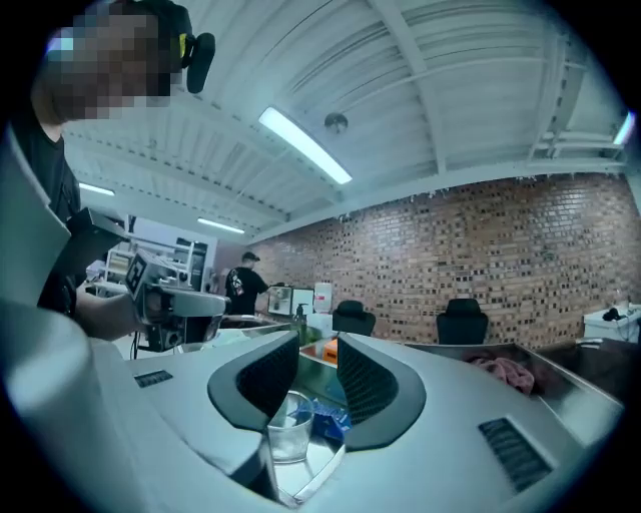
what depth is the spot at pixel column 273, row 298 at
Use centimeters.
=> 364.5 centimeters
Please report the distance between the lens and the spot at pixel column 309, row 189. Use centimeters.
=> 389.6 centimeters
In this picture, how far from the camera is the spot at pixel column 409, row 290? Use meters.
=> 2.323 meters
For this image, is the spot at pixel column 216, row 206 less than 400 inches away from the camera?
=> yes
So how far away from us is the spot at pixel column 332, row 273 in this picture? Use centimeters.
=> 358.4 centimeters
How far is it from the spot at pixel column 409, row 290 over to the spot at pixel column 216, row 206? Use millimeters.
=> 6534 millimeters
